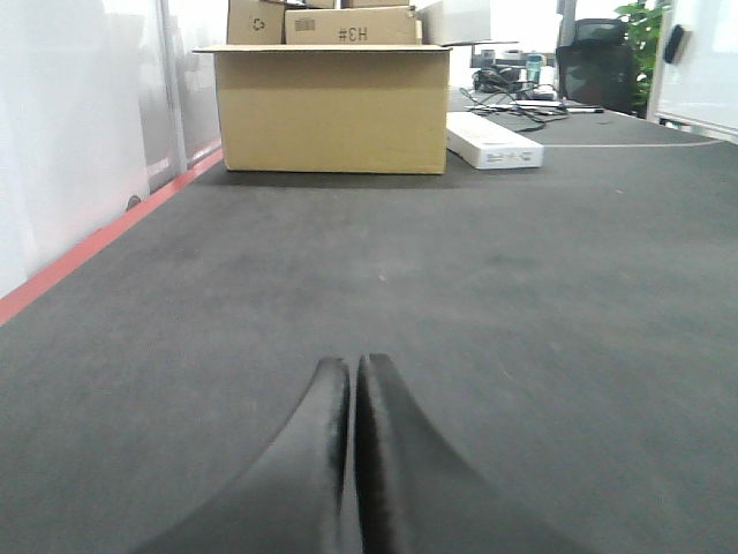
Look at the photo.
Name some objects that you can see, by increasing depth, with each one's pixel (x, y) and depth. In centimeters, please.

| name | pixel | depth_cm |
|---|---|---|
| large cardboard box | [386, 25] | 107.6 |
| large cardboard box | [283, 107] | 111.4 |
| white rectangular box | [481, 142] | 123.4 |

